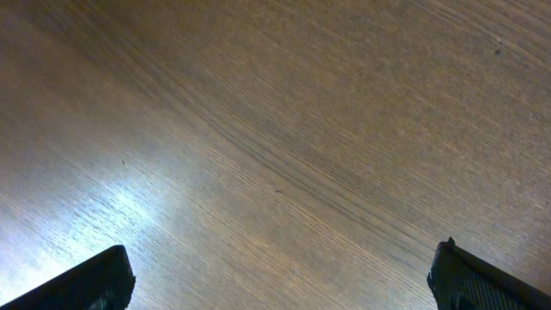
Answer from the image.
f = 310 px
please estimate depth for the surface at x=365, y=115 24.0 cm.
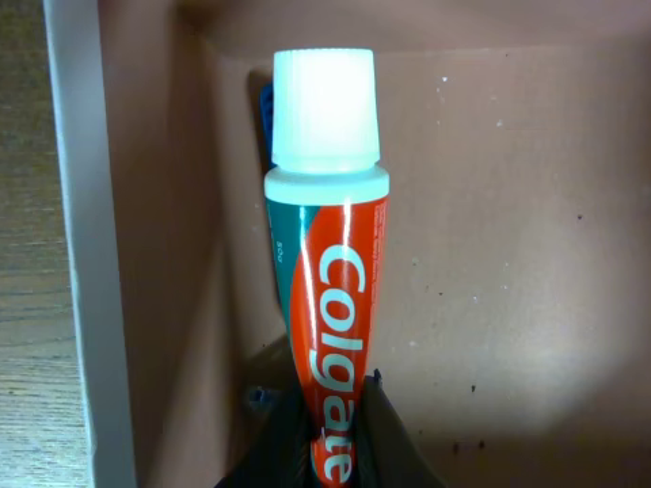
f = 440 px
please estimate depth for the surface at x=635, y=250 15.1 cm.
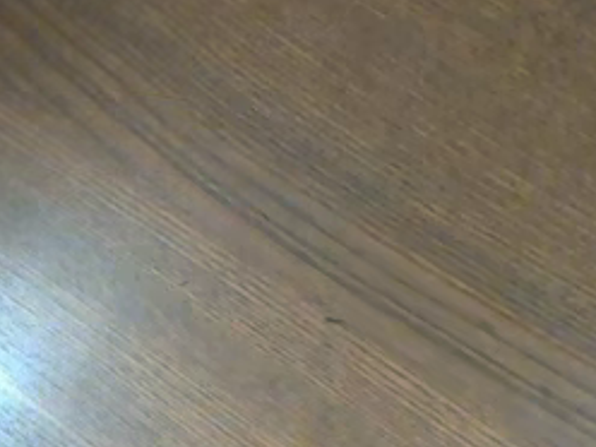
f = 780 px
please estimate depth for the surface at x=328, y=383 26.9 cm.
